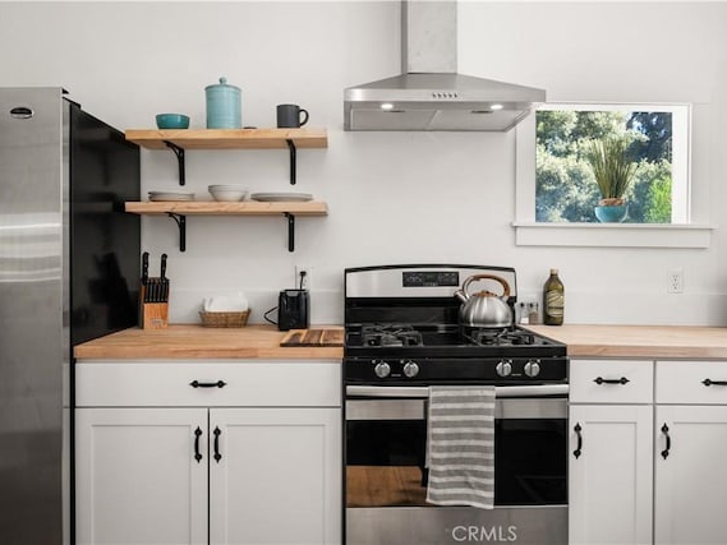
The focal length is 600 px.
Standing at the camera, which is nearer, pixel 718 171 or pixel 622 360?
pixel 622 360

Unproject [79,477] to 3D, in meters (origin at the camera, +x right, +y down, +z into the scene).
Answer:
(-1.02, 0.74, 2.15)

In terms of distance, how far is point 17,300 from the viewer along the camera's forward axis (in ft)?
6.73

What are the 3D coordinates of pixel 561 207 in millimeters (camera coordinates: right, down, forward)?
(1001, -330, 3019)

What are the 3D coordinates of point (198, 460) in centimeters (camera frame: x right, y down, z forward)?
(-59, 67, 214)

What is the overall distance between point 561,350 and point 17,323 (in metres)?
1.91

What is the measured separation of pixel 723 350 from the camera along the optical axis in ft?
7.08

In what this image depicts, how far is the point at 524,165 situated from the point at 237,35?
4.91 feet

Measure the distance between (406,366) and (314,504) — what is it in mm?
606

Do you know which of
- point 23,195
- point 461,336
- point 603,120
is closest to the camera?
point 23,195

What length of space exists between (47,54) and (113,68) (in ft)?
1.03

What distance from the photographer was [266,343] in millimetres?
2218

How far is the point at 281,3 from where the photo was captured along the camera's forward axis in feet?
9.25

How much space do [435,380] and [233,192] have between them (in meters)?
1.21

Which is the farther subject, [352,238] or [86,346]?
[352,238]

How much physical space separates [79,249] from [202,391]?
0.70 metres

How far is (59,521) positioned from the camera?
2.08 meters

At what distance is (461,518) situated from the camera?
2128mm

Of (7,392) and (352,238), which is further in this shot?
(352,238)

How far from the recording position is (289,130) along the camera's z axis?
251 centimetres

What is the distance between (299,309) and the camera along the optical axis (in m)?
2.64

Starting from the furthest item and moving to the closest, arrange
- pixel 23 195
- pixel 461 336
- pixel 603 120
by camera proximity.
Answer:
pixel 603 120 → pixel 461 336 → pixel 23 195

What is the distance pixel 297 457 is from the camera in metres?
2.15
